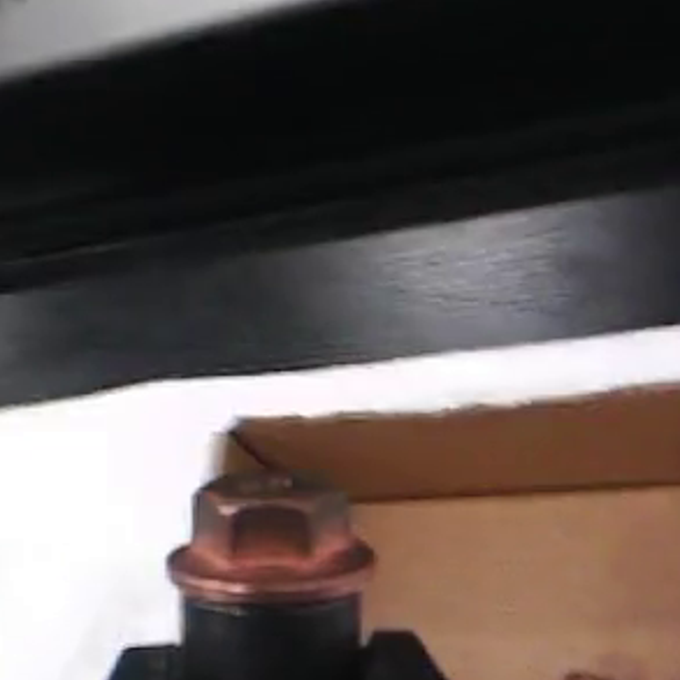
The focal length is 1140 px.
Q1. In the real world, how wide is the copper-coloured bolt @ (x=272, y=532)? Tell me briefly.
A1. Approximately 16 millimetres.

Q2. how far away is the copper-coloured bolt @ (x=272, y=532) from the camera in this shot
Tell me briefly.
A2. Looks like 107 millimetres.

